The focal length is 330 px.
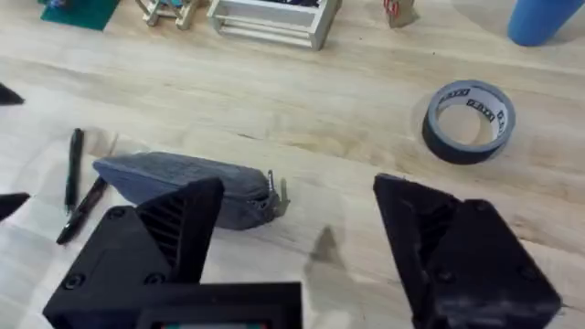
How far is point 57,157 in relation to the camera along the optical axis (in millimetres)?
546

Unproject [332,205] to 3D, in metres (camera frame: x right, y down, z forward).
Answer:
(0.046, 0.059, 0.431)

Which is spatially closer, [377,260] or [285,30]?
[377,260]

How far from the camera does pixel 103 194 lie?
50.6cm

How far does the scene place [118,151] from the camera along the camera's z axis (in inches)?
20.70

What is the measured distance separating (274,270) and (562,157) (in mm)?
372

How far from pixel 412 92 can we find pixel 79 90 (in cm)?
55.7

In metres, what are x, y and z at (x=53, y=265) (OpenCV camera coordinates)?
(-0.351, 0.153, 0.482)

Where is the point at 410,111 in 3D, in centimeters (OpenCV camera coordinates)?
(15.4, -6.5, 45.2)

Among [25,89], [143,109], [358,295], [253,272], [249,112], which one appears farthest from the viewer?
[25,89]

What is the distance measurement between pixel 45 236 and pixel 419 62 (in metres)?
0.606

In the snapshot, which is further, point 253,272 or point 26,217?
point 26,217

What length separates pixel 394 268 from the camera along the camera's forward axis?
39.2cm

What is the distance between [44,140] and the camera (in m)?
0.563

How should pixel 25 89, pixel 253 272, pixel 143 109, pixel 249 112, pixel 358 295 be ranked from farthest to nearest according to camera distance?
pixel 25 89 > pixel 143 109 > pixel 249 112 > pixel 253 272 > pixel 358 295

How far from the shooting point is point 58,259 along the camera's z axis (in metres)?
0.483

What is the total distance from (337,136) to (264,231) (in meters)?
0.162

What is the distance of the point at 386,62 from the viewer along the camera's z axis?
48.4cm

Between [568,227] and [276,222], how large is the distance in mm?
335

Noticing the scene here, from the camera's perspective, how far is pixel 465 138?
1.396 feet

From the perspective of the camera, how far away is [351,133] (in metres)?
0.458

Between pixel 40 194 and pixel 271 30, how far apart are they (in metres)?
0.448

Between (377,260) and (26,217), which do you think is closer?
(377,260)
